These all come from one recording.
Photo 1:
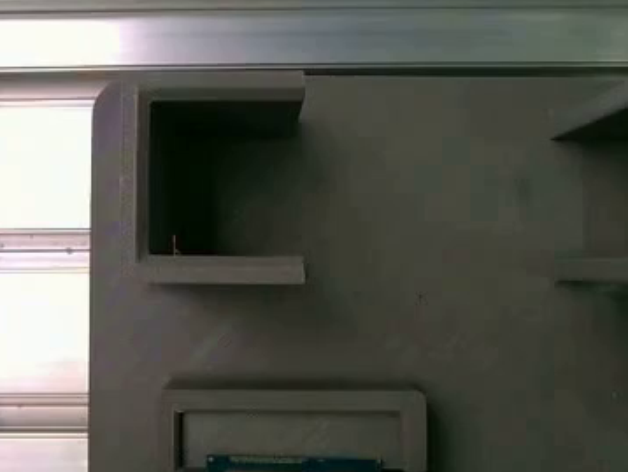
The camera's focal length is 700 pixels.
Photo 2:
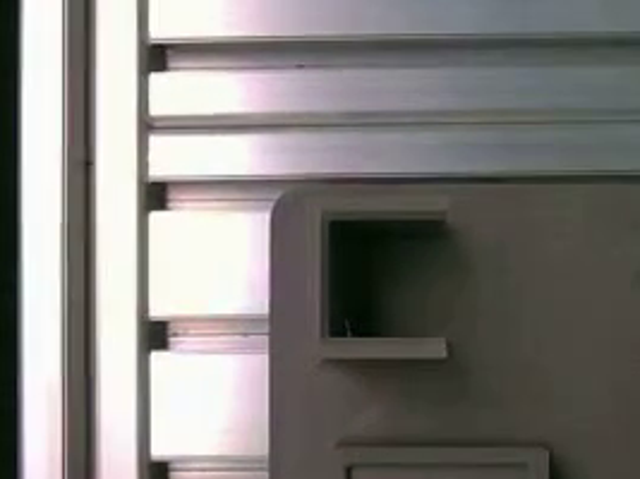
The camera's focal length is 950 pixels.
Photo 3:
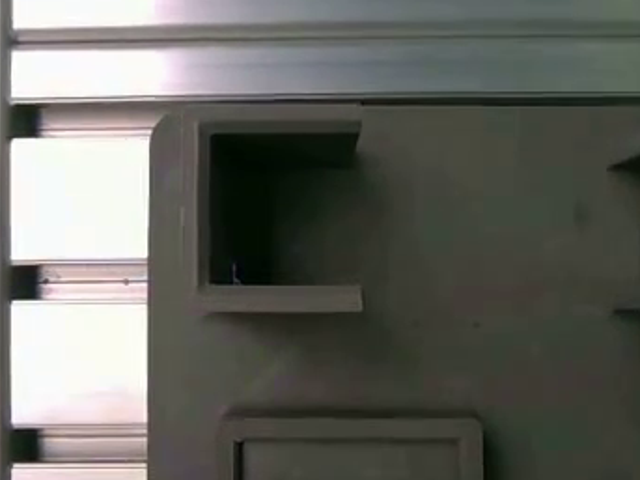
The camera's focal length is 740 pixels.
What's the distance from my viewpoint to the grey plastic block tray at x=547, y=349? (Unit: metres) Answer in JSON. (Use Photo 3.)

{"estimate_m": 0.173}

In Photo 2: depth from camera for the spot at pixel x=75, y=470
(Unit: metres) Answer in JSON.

{"estimate_m": 0.274}

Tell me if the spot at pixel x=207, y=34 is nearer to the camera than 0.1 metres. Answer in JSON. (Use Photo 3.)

{"estimate": false}

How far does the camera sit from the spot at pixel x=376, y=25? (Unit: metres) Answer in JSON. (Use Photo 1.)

{"estimate_m": 0.173}

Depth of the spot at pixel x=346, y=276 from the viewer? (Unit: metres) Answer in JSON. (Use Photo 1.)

{"estimate_m": 0.164}

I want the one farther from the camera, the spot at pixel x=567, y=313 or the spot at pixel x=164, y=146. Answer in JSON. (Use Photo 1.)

{"estimate": "spot at pixel x=567, y=313"}

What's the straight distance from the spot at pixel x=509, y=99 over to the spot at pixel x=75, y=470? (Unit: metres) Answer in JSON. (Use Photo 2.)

{"estimate_m": 0.164}

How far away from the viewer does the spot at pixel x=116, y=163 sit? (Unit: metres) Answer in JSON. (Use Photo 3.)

{"estimate_m": 0.182}

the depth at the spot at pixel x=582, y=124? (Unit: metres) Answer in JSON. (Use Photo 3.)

{"estimate_m": 0.177}

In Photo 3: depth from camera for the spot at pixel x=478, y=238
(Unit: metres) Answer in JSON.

{"estimate_m": 0.174}

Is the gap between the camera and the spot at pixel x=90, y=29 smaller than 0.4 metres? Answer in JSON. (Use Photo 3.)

{"estimate": true}

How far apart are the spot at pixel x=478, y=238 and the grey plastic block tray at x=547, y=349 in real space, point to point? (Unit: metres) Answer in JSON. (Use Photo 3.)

{"estimate_m": 0.031}

